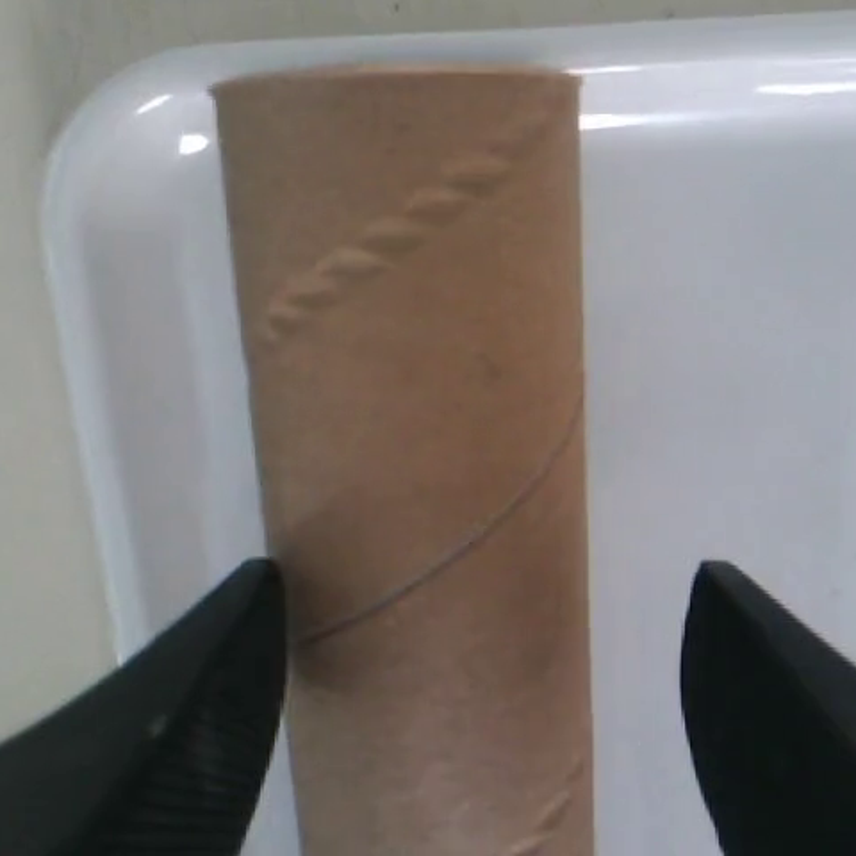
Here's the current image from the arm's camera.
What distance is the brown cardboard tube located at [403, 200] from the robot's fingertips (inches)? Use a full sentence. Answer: Right now, the brown cardboard tube located at [403, 200] is 2.3 in from the gripper tips.
